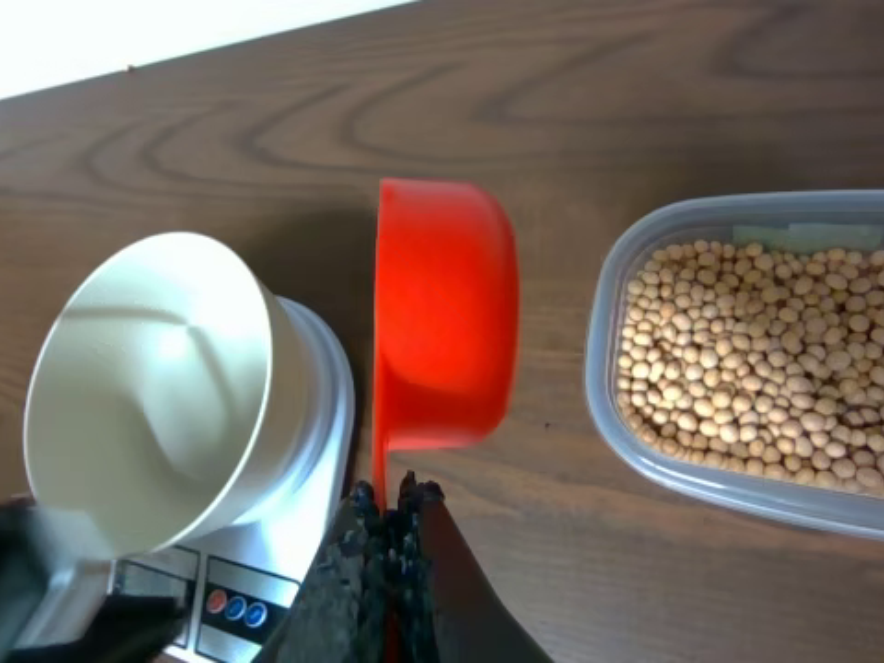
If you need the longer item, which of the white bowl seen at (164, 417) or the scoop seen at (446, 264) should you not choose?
the scoop
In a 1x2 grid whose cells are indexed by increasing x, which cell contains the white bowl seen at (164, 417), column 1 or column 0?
column 0
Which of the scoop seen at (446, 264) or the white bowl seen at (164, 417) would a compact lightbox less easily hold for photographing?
the white bowl
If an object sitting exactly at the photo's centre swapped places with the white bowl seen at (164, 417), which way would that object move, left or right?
left
